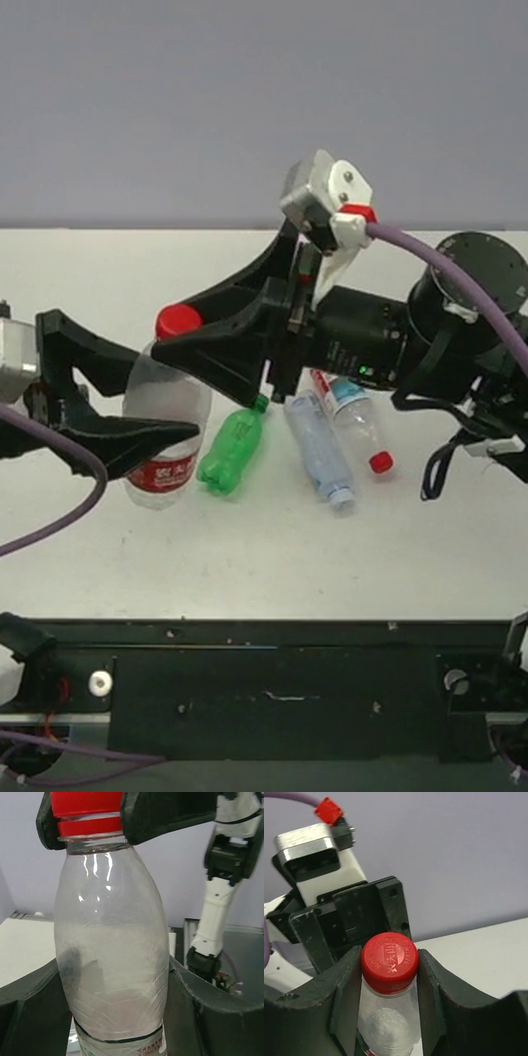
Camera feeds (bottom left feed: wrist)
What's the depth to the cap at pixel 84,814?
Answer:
~0.082 metres
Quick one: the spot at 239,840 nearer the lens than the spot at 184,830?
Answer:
yes
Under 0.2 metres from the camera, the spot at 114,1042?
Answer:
yes
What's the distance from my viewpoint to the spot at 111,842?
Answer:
~0.087 metres
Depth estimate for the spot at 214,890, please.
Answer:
~0.501 metres
